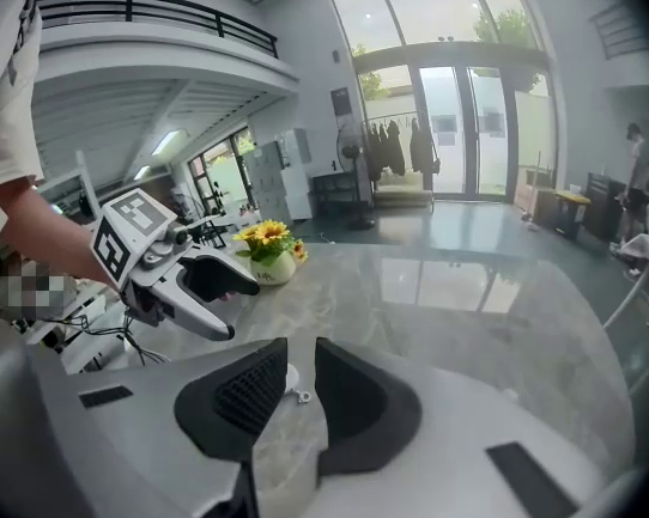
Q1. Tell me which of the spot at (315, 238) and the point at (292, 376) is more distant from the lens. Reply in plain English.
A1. The spot at (315, 238), it's more distant.

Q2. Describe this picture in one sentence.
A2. A wrist or hand-held gripper camera looks over a shiny grey marbled table with a pot of yellow flowers, while a person's arm is near another gripper with black-and-white square markers on the left, in a bright, high-ceilinged room with tall glass doors.

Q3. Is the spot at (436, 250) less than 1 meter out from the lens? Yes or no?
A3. Yes.

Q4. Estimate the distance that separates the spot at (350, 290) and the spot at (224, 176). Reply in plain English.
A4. About 5.51 meters apart.

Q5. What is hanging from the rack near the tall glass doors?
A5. Dark clothes, which look like jackets or coats, are hanging there.

